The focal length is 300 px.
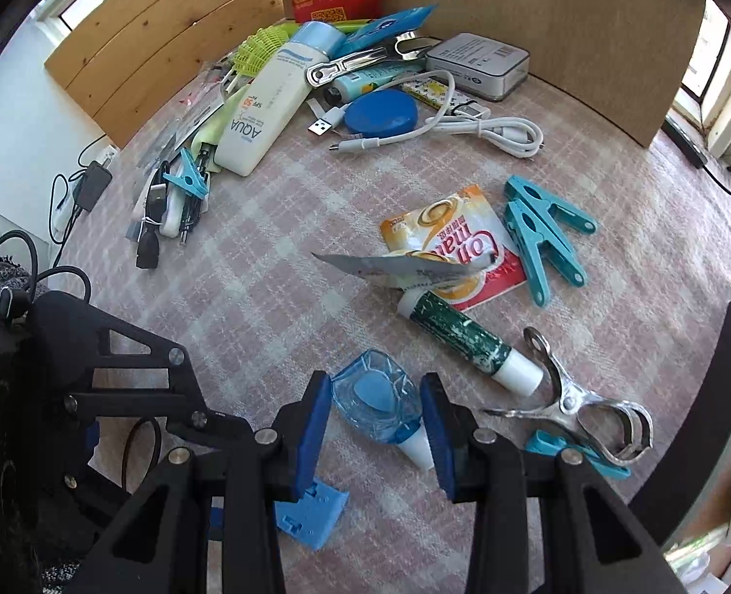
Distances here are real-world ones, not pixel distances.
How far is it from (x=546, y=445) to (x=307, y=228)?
164 millimetres

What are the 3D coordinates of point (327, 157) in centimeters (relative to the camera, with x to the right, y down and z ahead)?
(-2.6, -9.4, 18.5)

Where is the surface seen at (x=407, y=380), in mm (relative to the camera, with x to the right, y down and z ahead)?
(17, 34, 119)

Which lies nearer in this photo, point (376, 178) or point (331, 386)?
point (331, 386)

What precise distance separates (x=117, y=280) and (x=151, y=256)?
74mm

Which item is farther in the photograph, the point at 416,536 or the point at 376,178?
the point at 376,178

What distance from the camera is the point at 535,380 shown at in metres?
0.104

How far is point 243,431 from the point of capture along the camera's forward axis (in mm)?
119

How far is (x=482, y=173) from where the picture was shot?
0.154 metres

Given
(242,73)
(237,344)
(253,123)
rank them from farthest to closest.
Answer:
1. (242,73)
2. (253,123)
3. (237,344)

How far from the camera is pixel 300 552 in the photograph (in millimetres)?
114

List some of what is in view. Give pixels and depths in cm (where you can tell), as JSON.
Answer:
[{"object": "white cable", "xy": [477, 127]}, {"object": "blue round tin", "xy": [382, 115], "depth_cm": 17.0}, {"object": "green tube", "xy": [465, 345], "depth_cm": 11.6}, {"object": "sunscreen bottle", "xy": [262, 117], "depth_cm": 18.0}, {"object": "metal clip", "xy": [584, 411]}, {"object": "small clear blue bottle", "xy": [377, 406]}]

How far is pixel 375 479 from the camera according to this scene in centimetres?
12.0

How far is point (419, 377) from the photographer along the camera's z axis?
0.427 feet

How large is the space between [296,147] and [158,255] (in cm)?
13.9

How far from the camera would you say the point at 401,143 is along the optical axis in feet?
0.570

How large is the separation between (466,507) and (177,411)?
0.435 feet

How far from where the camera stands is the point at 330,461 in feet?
0.417
